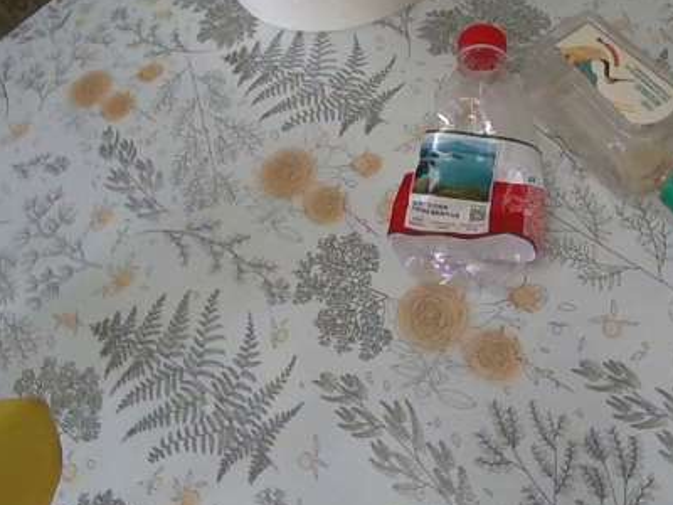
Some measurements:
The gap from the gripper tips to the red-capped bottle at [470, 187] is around 28.9 cm.
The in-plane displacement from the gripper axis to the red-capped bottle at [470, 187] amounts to 5.4 cm right and 9.3 cm down.
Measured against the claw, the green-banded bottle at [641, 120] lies right.
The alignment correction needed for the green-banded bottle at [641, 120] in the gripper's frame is 14.2 cm right and 4.8 cm down.
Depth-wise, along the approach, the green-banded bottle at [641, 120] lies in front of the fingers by 25.8 cm.
